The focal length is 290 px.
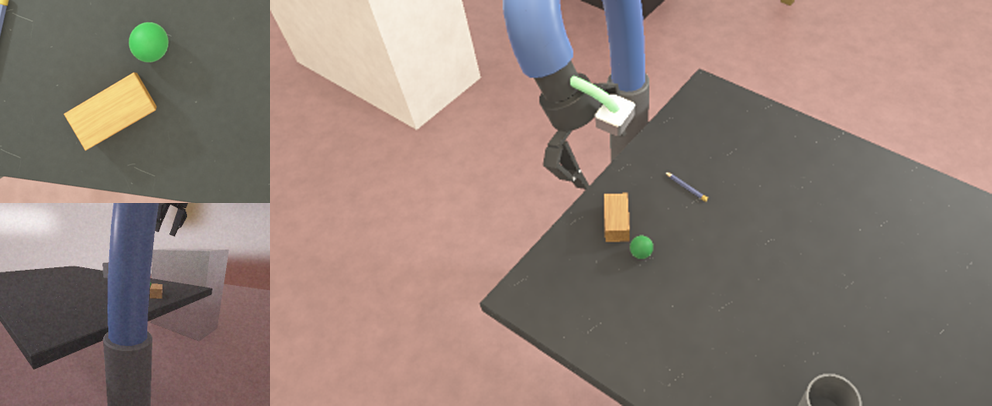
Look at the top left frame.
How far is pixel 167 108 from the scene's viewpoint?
31.6 centimetres

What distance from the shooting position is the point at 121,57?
0.316 metres

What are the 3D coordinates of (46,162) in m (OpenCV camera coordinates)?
(-0.100, 0.069, 0.335)

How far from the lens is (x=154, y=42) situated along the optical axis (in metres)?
0.273

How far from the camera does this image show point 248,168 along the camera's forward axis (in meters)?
0.313

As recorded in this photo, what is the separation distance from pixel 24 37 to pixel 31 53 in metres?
0.019

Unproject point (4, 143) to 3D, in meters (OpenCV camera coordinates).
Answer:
(-0.149, 0.048, 0.338)

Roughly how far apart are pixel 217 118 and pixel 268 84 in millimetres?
64

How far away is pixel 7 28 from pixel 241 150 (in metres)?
0.290

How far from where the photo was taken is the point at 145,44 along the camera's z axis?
27.4cm

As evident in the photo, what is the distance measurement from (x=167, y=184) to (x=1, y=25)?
0.828 feet

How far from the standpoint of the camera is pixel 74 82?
1.063 feet

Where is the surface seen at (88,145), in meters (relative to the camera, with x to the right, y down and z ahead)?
(-0.046, 0.044, 0.292)

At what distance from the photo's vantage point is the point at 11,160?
339 mm

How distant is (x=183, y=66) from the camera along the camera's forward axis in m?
0.311

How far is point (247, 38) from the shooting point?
30.1 centimetres
